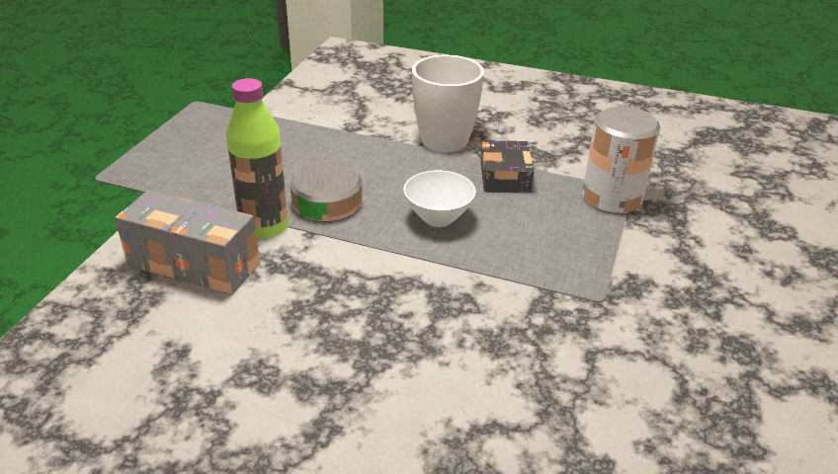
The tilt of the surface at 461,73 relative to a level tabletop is 87°.
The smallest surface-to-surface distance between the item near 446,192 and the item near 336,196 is 55 mm.
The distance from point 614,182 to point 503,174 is 133 mm.
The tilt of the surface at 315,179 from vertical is 90°.
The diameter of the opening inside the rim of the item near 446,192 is 79 mm.
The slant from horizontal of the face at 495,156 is 0°.
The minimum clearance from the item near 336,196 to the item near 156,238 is 89 mm.
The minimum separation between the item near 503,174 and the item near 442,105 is 30 mm.
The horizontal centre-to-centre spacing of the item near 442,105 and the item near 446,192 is 186 mm.
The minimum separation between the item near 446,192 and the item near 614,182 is 144 mm.
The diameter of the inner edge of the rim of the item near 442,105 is 85 mm.
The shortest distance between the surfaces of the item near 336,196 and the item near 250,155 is 12 mm.
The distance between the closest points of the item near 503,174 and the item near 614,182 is 62 mm.
